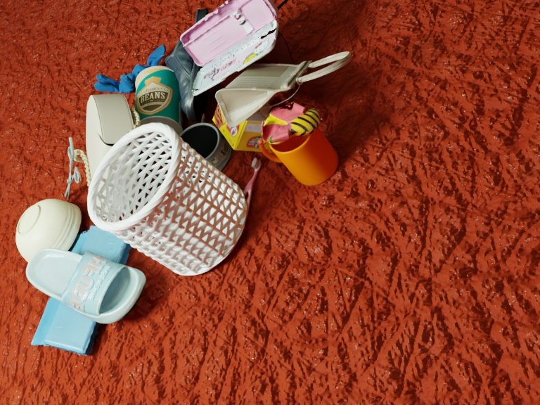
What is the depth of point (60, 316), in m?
1.143
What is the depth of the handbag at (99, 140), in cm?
121.7
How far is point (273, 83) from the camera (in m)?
1.000
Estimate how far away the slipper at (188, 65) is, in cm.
128.8
